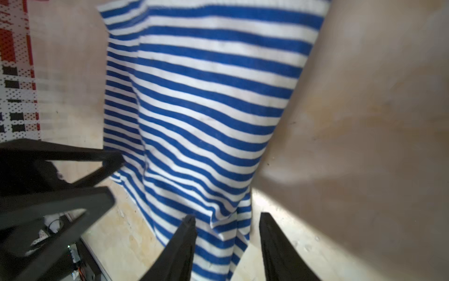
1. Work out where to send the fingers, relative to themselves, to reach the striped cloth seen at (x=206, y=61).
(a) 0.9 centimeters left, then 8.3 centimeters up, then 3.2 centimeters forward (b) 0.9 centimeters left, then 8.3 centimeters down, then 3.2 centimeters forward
a
